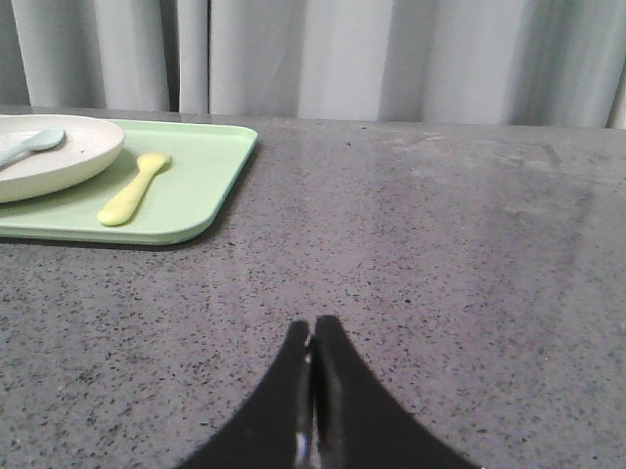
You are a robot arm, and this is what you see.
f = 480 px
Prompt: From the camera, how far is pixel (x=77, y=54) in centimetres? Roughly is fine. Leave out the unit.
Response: 65

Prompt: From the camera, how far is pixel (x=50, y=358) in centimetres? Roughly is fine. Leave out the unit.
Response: 23

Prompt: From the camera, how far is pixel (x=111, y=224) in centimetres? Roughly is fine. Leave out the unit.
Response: 34

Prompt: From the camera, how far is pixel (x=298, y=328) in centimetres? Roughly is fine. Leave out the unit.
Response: 11

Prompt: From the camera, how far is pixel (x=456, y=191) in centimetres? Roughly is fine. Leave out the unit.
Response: 42

